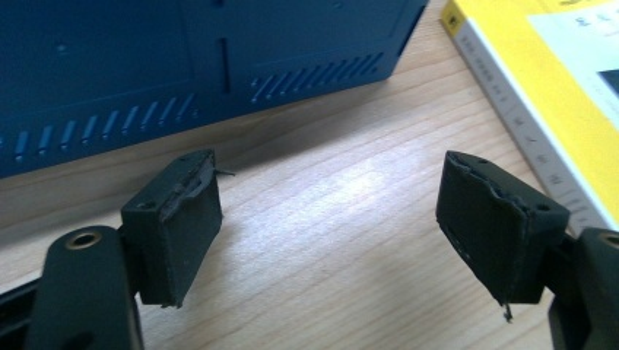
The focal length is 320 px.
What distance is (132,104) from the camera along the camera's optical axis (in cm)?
10.8

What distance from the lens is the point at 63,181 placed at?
11.3 cm

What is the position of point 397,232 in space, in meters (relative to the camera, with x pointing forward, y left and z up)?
(0.124, -0.035, -0.023)

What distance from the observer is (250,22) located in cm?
10.1

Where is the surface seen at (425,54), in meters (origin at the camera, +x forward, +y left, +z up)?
(0.179, -0.066, 0.068)

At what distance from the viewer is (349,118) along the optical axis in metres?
0.147

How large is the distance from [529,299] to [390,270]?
48 mm

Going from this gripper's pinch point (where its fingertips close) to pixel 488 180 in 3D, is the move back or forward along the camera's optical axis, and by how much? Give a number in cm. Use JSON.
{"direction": "back", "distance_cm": 2.8}

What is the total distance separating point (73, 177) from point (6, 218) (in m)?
0.022

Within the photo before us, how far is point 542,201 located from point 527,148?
0.315ft

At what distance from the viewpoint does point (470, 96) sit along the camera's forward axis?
0.168 m

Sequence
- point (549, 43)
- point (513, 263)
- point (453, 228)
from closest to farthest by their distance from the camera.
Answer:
point (513, 263) < point (453, 228) < point (549, 43)

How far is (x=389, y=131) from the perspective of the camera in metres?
0.147

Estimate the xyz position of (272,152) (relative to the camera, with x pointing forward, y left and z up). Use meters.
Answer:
(0.132, 0.015, 0.009)

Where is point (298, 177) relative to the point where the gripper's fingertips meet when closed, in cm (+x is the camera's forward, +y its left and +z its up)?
(2.1, 0.9, -0.6)

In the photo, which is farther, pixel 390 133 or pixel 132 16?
pixel 390 133

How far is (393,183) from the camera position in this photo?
0.134 metres

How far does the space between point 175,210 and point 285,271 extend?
54 millimetres

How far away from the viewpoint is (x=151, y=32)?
0.090m

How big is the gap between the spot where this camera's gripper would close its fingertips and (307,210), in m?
0.024

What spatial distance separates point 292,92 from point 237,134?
31mm

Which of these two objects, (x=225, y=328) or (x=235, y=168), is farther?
(x=235, y=168)

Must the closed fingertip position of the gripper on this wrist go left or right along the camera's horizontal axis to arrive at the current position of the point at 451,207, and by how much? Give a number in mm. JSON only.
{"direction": "right", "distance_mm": 37}

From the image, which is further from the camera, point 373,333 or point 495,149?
point 495,149

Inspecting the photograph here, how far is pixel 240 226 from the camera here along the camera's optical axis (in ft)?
0.379

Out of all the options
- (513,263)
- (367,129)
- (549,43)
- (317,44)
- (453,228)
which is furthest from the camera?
(549,43)

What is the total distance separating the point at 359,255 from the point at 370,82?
8.8cm
